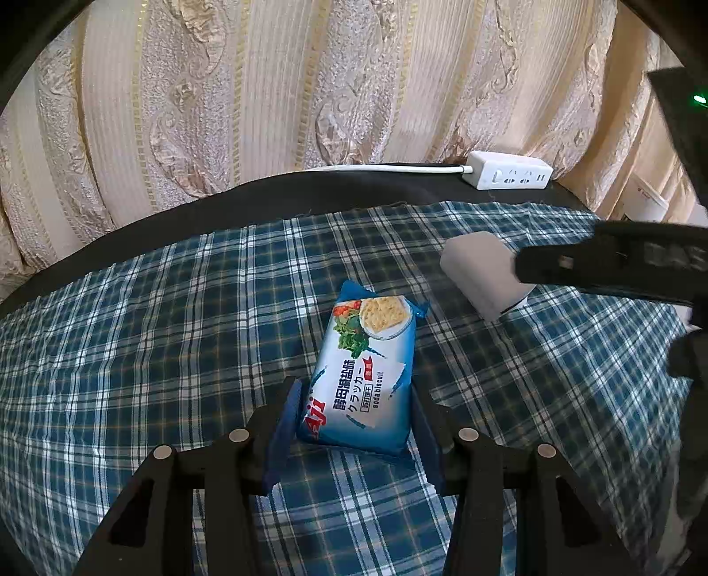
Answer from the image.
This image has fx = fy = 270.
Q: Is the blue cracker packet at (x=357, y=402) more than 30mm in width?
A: yes
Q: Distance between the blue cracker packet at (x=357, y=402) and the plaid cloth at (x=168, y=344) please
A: 12.9cm
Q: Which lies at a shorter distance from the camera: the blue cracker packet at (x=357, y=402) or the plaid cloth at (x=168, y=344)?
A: the blue cracker packet
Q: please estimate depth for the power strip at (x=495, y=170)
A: 28.1cm
